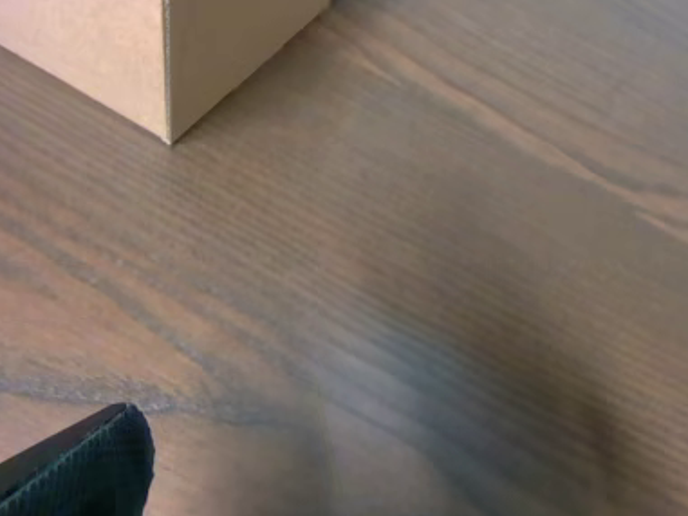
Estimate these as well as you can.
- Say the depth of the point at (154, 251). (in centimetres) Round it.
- 23 cm.
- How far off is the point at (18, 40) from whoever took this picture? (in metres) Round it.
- 0.25 m.
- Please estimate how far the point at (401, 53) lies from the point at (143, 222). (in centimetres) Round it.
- 17 cm.
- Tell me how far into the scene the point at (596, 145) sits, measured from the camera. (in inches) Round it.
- 12 in.
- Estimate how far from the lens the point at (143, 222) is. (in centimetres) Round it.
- 23 cm.
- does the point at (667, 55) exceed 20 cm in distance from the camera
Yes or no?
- Yes.
